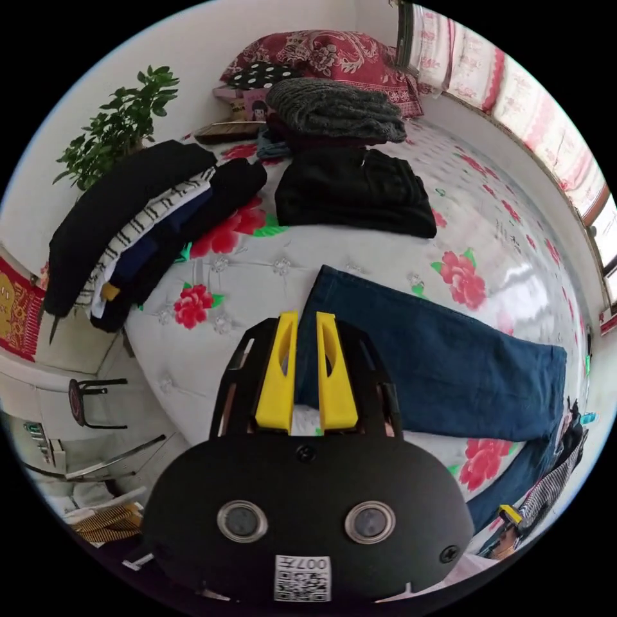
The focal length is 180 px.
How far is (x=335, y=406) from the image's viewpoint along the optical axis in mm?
66

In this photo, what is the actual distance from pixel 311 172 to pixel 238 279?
9.99 inches

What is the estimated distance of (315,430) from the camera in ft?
0.772

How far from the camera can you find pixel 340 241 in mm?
337

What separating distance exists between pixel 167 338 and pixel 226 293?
0.142 m

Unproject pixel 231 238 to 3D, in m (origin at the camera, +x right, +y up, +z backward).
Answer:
(-0.167, 0.154, -0.333)

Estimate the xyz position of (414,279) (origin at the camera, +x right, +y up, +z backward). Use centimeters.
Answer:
(20.1, 6.5, -31.8)

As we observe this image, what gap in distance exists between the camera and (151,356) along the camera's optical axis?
252 mm

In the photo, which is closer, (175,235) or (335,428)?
(335,428)

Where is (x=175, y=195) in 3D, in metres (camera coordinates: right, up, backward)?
(-0.225, 0.193, -0.208)

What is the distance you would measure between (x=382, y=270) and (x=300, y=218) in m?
0.190

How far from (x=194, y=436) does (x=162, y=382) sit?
10.9 centimetres

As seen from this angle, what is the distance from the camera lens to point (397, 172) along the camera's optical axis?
1.046ft

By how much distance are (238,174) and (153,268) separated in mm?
257

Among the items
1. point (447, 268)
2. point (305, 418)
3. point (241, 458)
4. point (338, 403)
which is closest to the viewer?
point (241, 458)

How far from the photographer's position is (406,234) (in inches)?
13.90

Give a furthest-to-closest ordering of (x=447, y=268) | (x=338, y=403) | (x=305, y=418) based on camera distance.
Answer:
1. (x=447, y=268)
2. (x=305, y=418)
3. (x=338, y=403)

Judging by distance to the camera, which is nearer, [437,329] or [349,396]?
[349,396]

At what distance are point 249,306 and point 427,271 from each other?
0.353 m

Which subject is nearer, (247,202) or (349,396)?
(349,396)

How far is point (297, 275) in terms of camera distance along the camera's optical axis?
31.2 cm

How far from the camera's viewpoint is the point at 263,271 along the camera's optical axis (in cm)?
31.3

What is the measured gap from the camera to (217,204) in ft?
0.965
